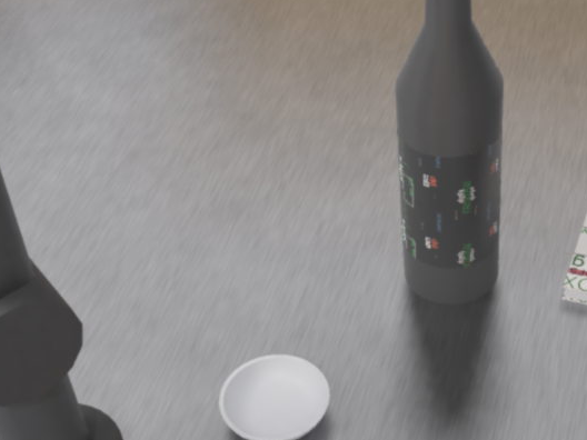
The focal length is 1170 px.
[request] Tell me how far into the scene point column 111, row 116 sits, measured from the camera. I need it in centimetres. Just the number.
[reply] 116.1
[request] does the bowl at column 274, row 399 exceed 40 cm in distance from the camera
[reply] Yes
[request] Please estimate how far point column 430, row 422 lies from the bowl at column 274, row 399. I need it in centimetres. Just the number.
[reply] 11.7
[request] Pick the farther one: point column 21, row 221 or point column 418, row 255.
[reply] point column 21, row 221
